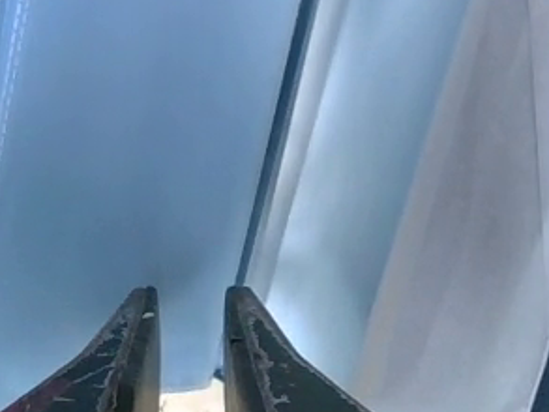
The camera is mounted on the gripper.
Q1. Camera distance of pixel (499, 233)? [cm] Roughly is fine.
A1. Around 15 centimetres.

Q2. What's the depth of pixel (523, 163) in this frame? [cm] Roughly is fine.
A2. Around 15 centimetres.

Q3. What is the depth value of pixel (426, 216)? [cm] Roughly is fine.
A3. Around 15 centimetres.

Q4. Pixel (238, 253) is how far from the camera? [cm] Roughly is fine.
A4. Around 16 centimetres.

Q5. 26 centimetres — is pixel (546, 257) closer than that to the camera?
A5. Yes.

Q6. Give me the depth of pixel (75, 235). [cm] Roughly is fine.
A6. Around 14 centimetres.

